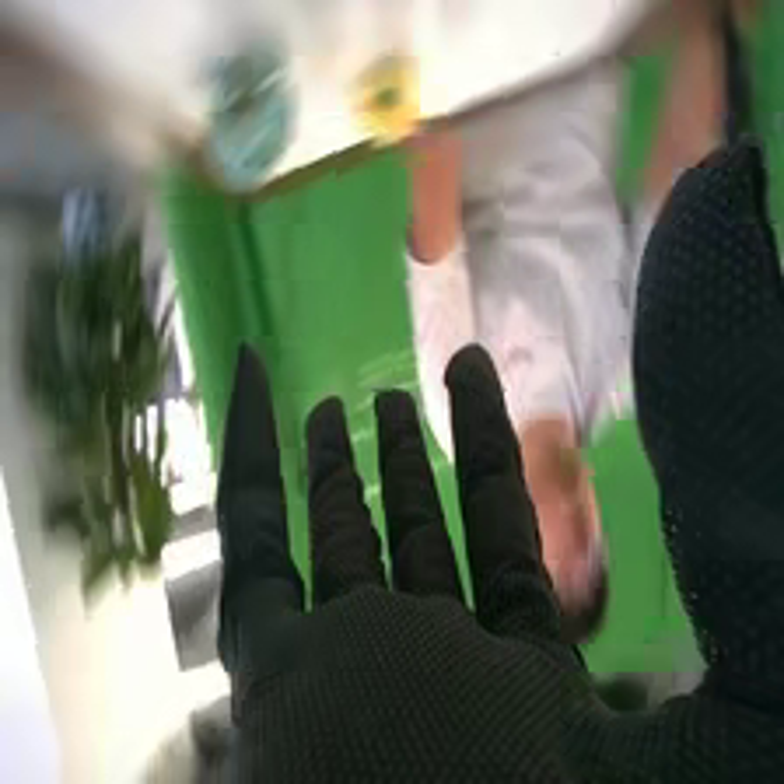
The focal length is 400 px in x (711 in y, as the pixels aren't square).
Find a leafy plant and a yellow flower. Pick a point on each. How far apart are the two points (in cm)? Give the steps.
Leafy plant: at (96, 355), depth ≈ 208.4 cm
Yellow flower: at (386, 92), depth ≈ 23.5 cm
Difference across the image ≈ 158.9 cm
Depth difference = 208.4 − 23.5 = 184.9 cm
Straight-line distance = √(difference across the image² + depth difference²) = √(158.9² + 184.9²) = 243.8 cm
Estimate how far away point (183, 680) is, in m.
2.907
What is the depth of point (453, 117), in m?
0.336
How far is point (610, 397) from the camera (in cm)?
73.0
